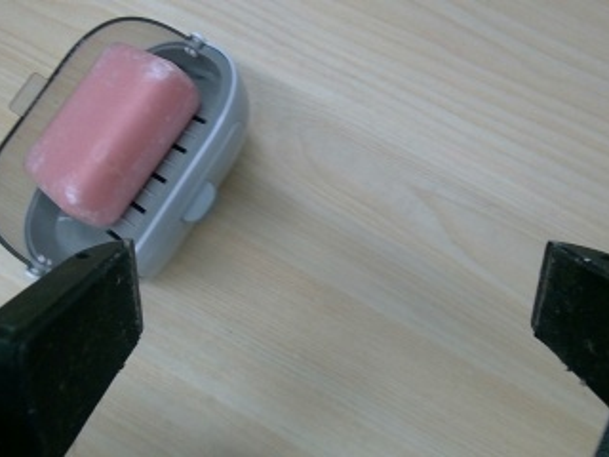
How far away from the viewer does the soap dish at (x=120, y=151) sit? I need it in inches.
7
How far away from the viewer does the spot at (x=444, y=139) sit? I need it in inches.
9
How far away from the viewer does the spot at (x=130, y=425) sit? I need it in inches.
8
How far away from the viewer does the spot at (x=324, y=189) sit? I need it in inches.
9
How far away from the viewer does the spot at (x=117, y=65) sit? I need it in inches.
7
